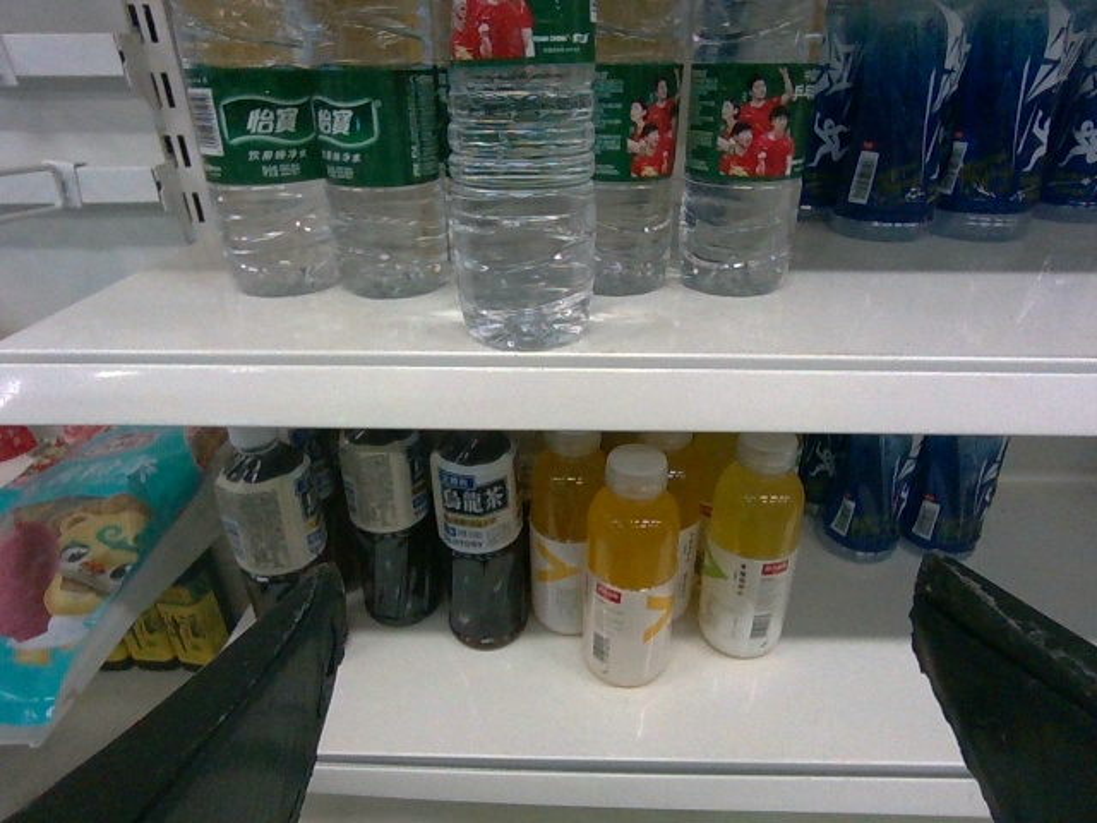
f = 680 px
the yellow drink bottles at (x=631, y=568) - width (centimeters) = 6.2
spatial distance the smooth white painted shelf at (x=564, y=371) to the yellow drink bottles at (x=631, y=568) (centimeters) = 19.5
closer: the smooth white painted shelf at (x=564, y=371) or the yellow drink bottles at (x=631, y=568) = smooth white painted shelf
